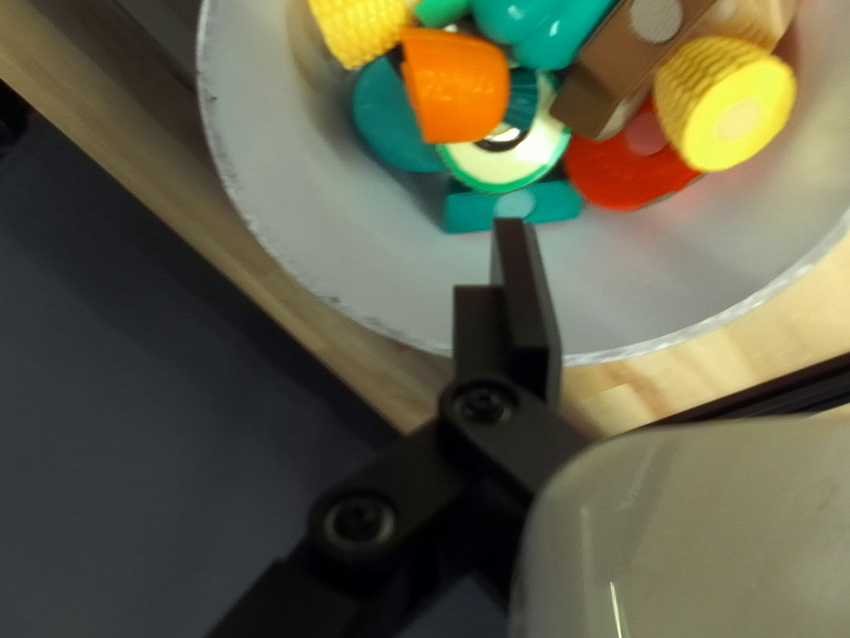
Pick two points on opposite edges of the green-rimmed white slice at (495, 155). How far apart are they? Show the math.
True size ≈ 3.9 cm
Opposite edges: (461, 181), (551, 116)
Size in pixels = √((551 − 461)² + (181 − 116)²) = 111 px
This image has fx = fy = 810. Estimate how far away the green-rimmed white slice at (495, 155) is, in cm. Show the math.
Distance from the camera = focal length × true size / size in pixels = 810 × 3.9 / 111 = 28.5 cm
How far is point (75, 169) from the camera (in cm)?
52.2
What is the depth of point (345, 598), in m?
0.087
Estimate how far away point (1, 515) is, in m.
0.398
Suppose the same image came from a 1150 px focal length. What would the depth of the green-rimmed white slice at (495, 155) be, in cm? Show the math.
Distance from the camera = focal length × true size / size in pixels = 1150 × 3.9 / 111 = 40.4 cm
